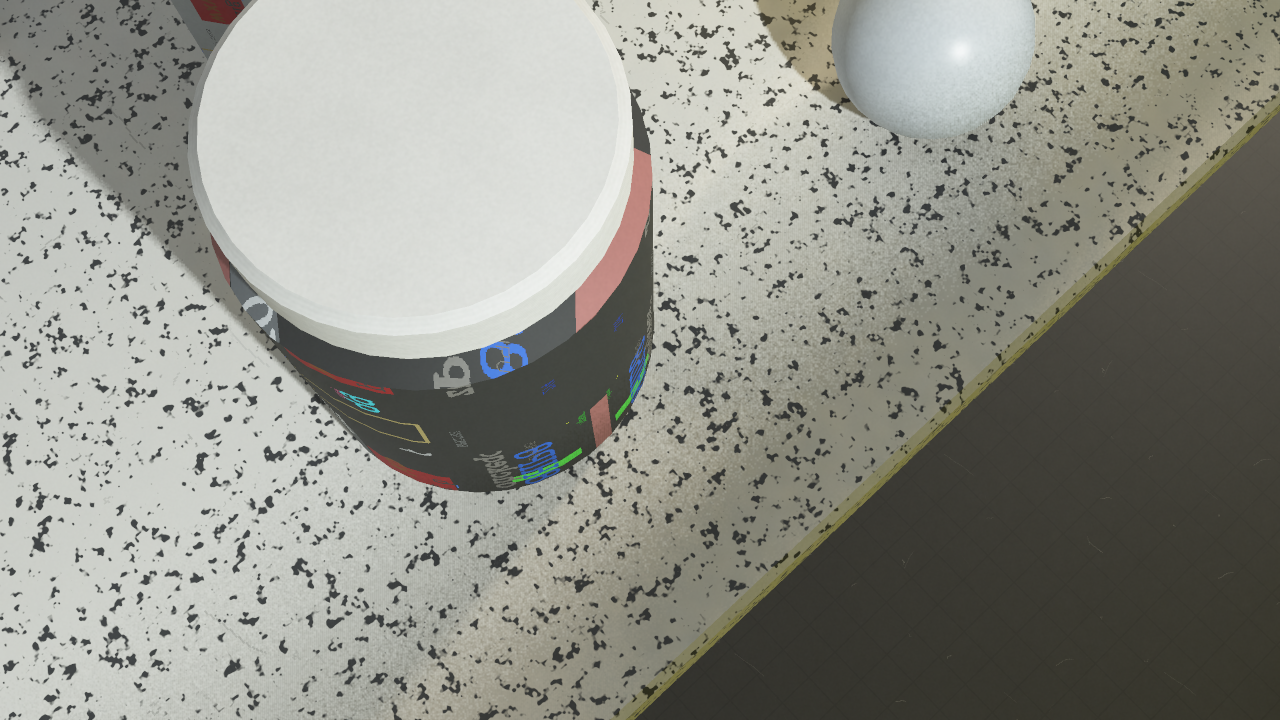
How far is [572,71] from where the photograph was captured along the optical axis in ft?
0.68

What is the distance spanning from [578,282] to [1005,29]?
0.12 m

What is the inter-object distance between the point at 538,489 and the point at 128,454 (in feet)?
0.29

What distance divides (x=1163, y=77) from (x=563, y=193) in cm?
18.1

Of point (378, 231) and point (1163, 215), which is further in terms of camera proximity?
point (1163, 215)

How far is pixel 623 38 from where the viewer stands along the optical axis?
1.058ft

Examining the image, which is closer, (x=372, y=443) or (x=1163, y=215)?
(x=372, y=443)

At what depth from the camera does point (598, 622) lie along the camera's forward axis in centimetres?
28.3

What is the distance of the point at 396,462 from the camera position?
27.4cm

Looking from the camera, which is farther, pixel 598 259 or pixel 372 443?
pixel 372 443

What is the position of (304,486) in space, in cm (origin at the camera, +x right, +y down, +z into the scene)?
(-7.1, 2.7, 29.2)

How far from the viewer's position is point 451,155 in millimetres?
202

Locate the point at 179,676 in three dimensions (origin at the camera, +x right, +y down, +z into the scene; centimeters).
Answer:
(-9.3, 6.4, 28.0)

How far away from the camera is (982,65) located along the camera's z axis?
11.00 inches

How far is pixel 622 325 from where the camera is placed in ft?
0.78

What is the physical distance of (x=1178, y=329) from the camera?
974 mm

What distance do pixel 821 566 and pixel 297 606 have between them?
0.68 m
